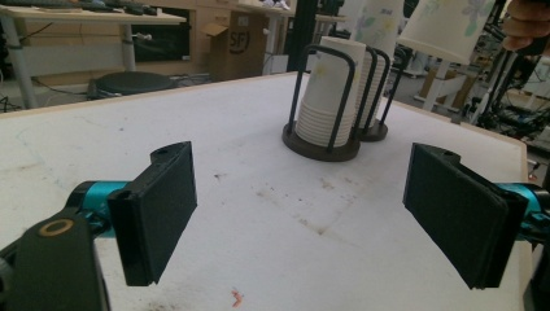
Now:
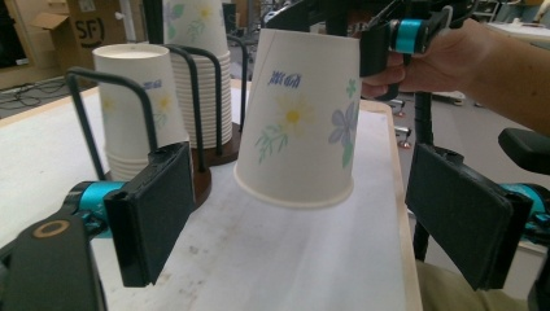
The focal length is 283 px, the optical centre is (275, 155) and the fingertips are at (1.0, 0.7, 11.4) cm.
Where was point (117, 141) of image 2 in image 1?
[317, 97]
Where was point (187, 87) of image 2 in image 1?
[364, 78]
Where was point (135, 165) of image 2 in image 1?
[327, 116]
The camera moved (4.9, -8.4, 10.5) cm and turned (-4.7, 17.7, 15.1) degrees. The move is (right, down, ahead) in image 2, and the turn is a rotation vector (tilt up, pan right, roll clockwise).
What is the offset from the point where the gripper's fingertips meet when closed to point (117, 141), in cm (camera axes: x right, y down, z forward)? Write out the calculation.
In image 1: (317, 97)
Lens distortion: small
Corrected for the turn = (317, 97) rotated by (4.7, -17.7, -15.1) degrees = (209, 74)
Disparity in x = 209 − 117 = 92 px
Pixels from centre = 209 − 275 = -66 px
Depth = (focal length × move right − pixels from centre × move ahead) / disparity = (283 × 4.9 − (-66) × 10.5) / 92 = (1386.7 − (-693)) / 92 = 2079.7 / 92 = 22.6 cm
Right of the camera = (x − centre x) × depth / focal length = (117 − 275) × 22.6 / 283 = -12.6 cm
Down from the camera = (y − centre y) × depth / focal length = (141 − 155) × 22.6 / 283 = -1.1 cm
Offset = (right, down, depth) − fingertips = (-12.6, -1.1, 22.6) − (1.0, 0.7, 11.4) = (-13.6, -1.8, 11.2) cm
Between the fingers? no
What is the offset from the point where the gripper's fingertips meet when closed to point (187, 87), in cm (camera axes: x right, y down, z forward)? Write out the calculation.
In image 1: (364, 78)
Lens distortion: small
Corrected for the turn = (364, 78) rotated by (4.7, -17.7, -15.1) degrees = (250, 47)
Disparity in x = 250 − 187 = 63 px
Pixels from centre = 250 − 275 = -25 px
Depth = (focal length × move right − pixels from centre × move ahead) / disparity = (283 × 4.9 − (-25) × 10.5) / 63 = (1386.7 − (-262.5)) / 63 = 1649.2 / 63 = 26.2 cm
Right of the camera = (x − centre x) × depth / focal length = (187 − 275) × 26.2 / 283 = -8.1 cm
Down from the camera = (y − centre y) × depth / focal length = (87 − 155) × 26.2 / 283 = -6.3 cm
Offset = (right, down, depth) − fingertips = (-8.1, -6.3, 26.2) − (1.0, 0.7, 11.4) = (-9.1, -7.0, 14.8) cm
Between the fingers? no
